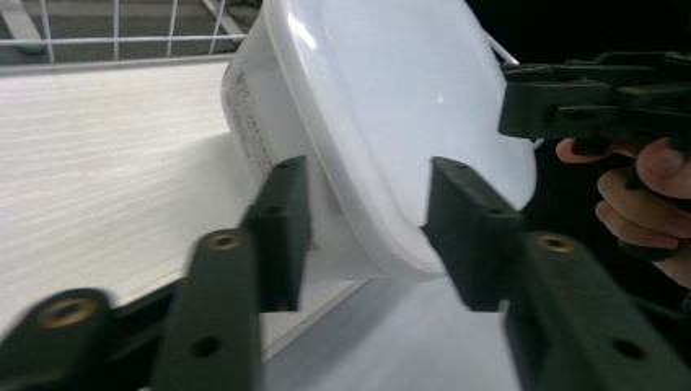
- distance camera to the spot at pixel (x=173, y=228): 13 inches.
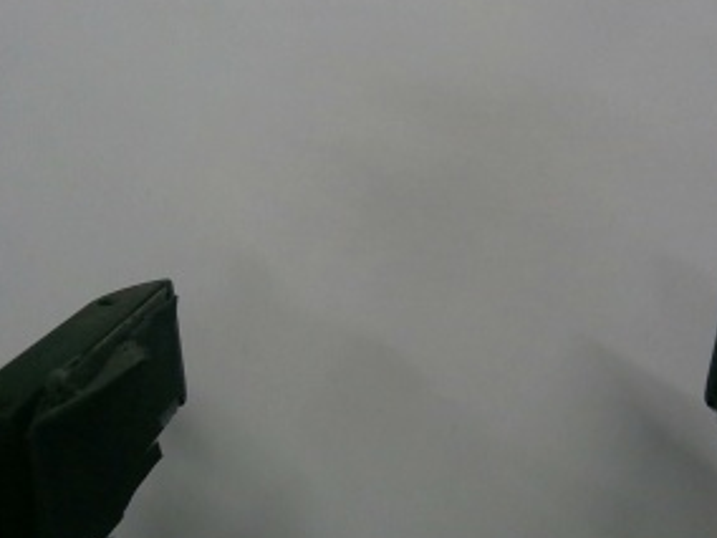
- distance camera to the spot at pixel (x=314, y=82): 6 inches.
